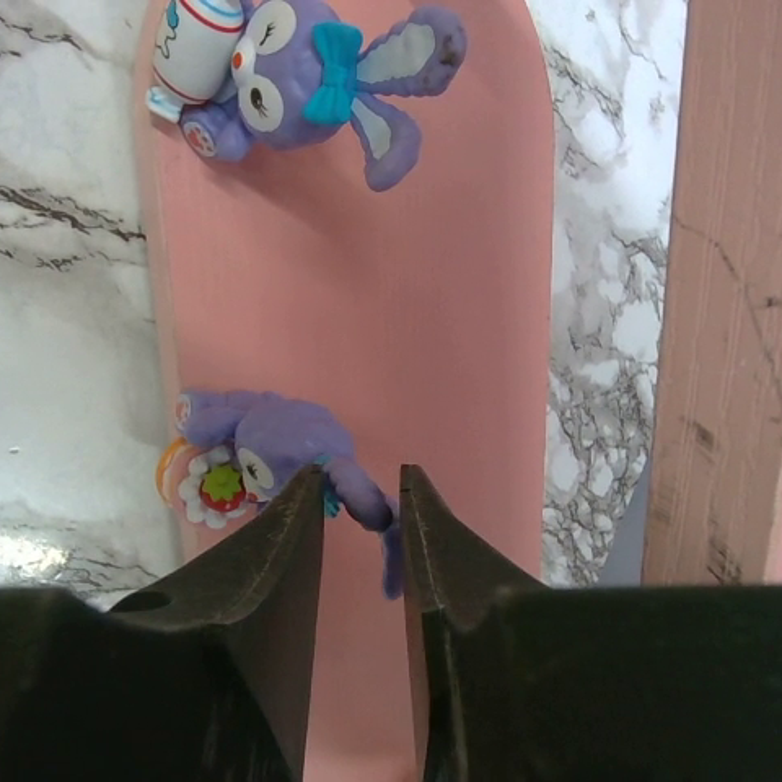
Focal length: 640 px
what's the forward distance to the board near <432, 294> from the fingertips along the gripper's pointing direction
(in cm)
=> 11.1 cm.
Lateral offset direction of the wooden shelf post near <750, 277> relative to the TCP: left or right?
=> Right.
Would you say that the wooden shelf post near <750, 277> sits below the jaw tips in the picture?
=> No.
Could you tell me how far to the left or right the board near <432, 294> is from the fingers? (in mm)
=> 25 mm to the right.
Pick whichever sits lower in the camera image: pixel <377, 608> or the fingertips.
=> Pixel <377, 608>.
